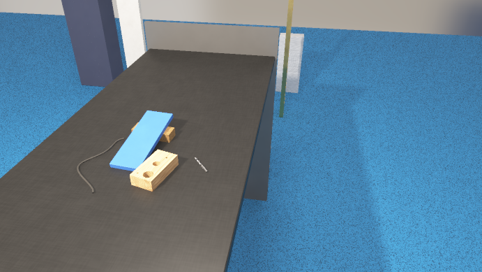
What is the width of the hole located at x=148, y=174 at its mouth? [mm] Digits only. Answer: 24
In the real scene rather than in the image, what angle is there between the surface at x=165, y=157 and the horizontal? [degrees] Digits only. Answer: 0
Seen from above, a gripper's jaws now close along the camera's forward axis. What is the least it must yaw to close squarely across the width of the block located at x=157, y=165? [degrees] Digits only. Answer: 67
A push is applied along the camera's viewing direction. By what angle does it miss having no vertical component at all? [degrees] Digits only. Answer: 32
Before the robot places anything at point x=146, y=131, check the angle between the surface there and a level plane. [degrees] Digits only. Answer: 10
